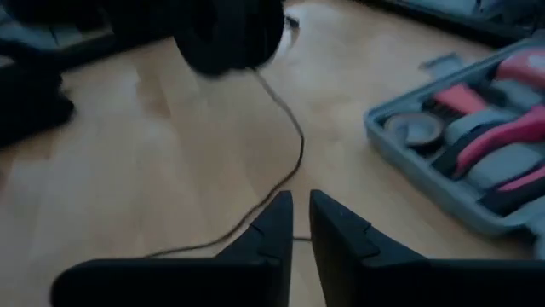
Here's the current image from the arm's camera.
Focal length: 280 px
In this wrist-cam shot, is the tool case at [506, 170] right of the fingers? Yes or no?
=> Yes
